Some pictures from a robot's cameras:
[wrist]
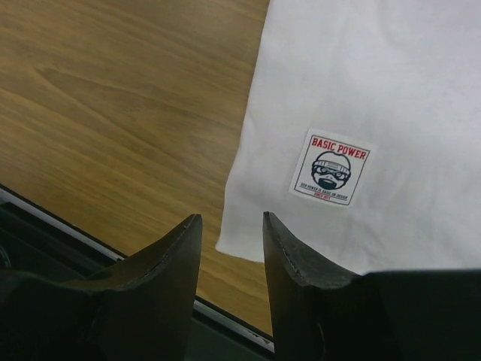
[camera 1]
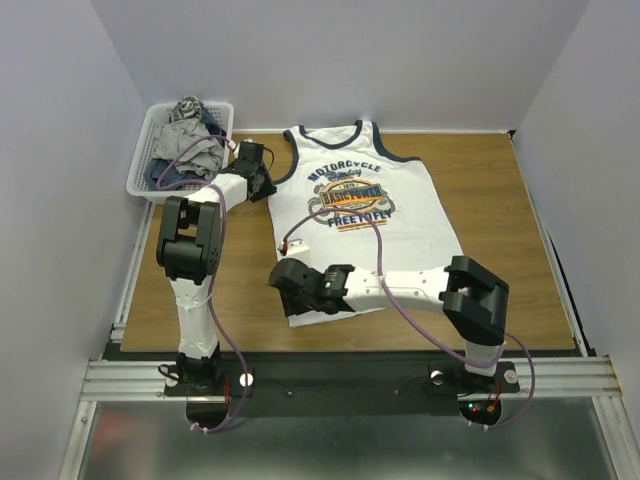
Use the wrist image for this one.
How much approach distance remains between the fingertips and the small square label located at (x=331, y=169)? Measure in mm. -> ~39 millimetres
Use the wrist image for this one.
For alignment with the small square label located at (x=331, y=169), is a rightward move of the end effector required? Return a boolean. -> true
